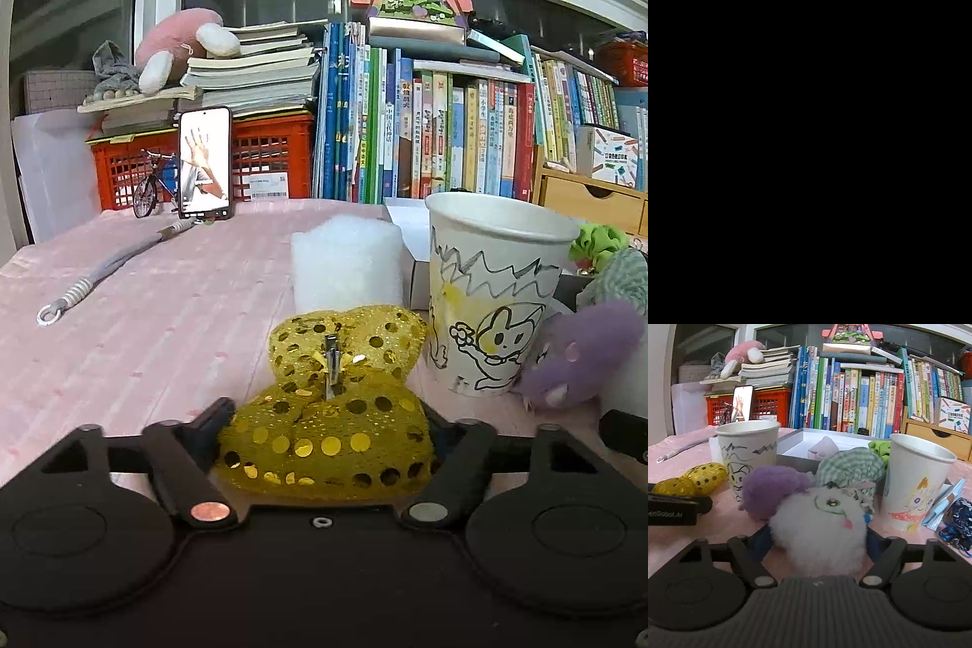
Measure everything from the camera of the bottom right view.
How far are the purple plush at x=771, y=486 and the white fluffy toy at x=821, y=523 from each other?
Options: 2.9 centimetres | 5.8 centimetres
5.8 centimetres
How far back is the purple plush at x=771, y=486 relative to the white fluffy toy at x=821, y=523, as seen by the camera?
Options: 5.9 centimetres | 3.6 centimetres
3.6 centimetres
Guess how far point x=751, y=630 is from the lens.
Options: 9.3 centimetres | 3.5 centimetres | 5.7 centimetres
3.5 centimetres
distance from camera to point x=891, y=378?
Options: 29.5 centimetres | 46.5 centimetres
46.5 centimetres
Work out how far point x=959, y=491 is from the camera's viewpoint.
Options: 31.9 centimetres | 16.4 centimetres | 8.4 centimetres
16.4 centimetres
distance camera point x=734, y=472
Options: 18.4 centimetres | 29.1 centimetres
18.4 centimetres
